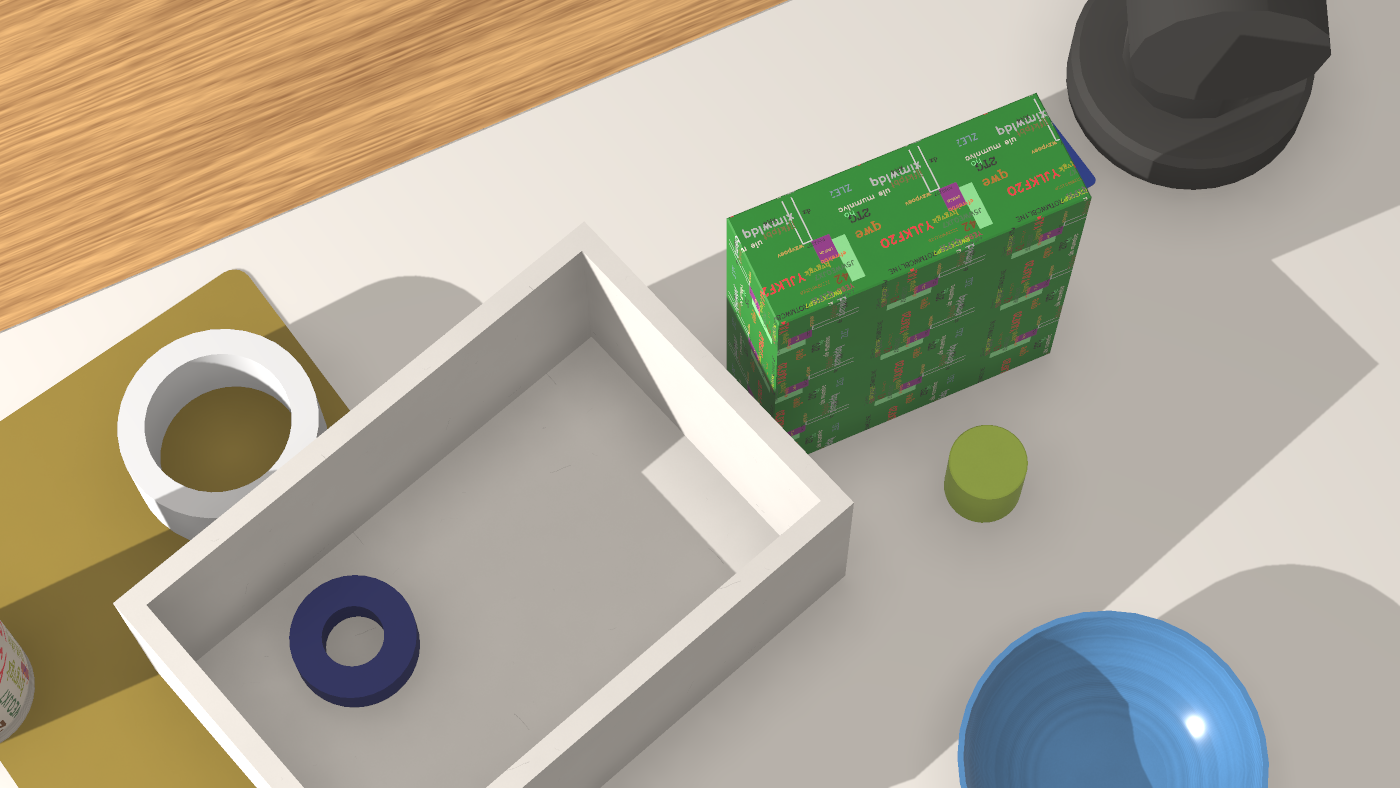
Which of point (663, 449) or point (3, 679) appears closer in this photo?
point (3, 679)

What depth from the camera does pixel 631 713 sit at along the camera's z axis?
1.513 meters

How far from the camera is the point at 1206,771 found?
1.578 meters

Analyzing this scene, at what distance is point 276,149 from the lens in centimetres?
268.5

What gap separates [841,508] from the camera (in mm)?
1514

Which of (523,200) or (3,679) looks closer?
(3,679)

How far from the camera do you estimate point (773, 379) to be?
1531mm

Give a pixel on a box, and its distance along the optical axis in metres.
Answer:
(904, 275), 1.468 metres

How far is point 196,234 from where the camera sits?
2.658 metres

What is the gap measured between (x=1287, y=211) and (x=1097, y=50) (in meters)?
0.136

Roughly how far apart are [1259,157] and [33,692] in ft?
2.321

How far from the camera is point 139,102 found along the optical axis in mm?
2702

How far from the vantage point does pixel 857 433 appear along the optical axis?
1655 millimetres

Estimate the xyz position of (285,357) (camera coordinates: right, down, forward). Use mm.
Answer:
(-215, -19, 1621)

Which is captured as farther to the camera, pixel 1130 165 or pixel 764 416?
pixel 1130 165

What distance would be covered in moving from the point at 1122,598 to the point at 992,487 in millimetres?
93

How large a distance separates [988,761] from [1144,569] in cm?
13.9

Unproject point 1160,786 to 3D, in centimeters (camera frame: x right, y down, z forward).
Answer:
(23.4, 19.9, 158.4)
